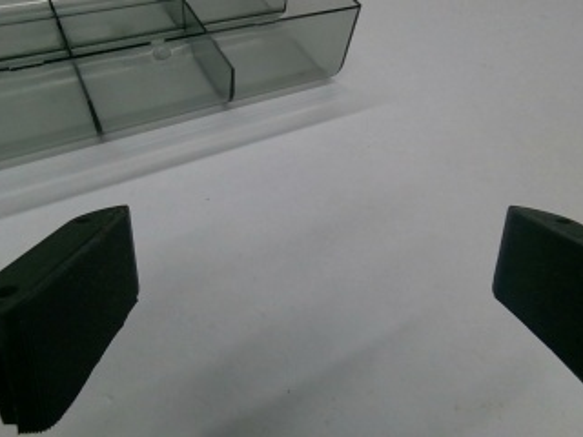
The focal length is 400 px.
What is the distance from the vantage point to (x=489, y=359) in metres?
0.138

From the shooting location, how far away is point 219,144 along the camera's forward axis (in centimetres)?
17.7

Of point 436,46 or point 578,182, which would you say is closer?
point 578,182

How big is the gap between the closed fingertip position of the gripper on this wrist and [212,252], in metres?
0.054

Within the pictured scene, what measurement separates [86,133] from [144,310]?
8.3 cm

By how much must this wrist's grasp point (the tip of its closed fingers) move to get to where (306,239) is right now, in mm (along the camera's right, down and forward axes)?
(-3, 6, 44)

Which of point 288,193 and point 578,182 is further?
point 578,182

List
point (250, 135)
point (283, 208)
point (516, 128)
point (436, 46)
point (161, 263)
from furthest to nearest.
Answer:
point (436, 46) → point (516, 128) → point (250, 135) → point (283, 208) → point (161, 263)

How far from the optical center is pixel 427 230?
0.543 feet

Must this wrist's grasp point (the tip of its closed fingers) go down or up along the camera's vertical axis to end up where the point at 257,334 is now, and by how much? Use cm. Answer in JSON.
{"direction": "down", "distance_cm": 3.7}

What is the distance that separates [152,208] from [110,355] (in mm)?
57

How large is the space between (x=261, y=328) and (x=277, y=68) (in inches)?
4.56

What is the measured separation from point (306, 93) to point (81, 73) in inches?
4.19

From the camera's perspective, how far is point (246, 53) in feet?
0.536

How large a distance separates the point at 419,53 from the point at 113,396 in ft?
0.769

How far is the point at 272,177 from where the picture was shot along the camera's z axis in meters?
0.170

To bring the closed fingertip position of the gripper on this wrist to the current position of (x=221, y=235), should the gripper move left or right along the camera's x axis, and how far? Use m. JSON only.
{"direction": "left", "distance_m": 0.036}

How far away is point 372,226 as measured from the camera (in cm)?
16.3

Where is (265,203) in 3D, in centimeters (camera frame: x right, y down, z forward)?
(-1.1, -0.6, 16.3)

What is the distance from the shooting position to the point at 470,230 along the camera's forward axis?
16.9 centimetres

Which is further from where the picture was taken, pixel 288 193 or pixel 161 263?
pixel 288 193

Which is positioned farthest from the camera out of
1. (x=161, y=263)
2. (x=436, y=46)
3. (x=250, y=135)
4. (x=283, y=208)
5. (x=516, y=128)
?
(x=436, y=46)

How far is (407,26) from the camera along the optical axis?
10.00 inches

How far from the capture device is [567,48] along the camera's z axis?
26.5 cm

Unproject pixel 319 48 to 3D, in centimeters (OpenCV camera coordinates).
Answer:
(1.3, -7.9, 18.2)

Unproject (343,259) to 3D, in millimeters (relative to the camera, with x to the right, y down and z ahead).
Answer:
(20, 16, 152)

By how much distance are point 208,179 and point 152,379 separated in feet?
0.263
